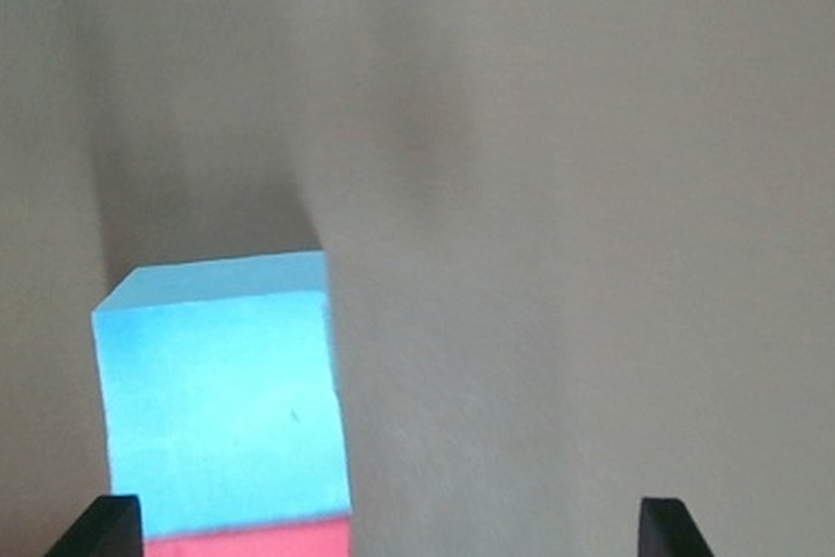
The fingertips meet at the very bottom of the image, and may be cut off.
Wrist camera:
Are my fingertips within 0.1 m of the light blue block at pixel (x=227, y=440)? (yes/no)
yes
